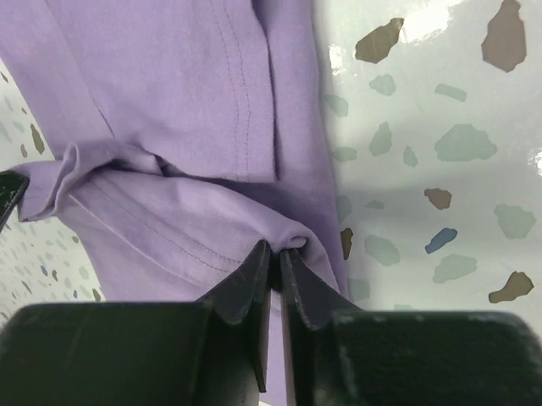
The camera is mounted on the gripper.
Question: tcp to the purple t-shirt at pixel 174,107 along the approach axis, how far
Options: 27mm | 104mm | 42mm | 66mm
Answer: 66mm

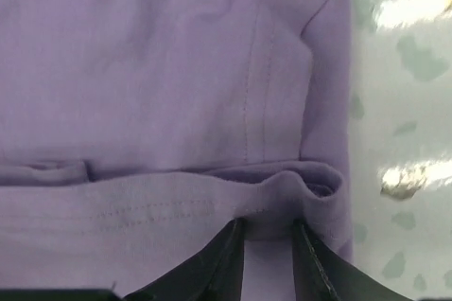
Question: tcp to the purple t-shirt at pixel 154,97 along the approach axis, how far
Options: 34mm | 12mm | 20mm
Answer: 34mm

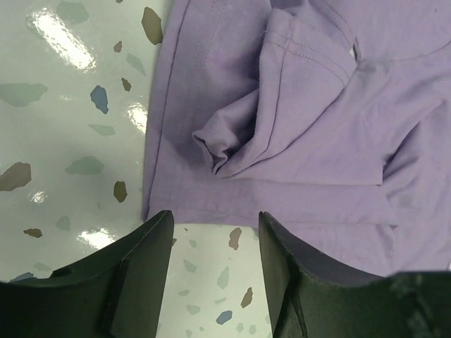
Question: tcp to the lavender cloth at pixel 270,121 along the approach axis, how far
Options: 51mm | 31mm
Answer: 51mm

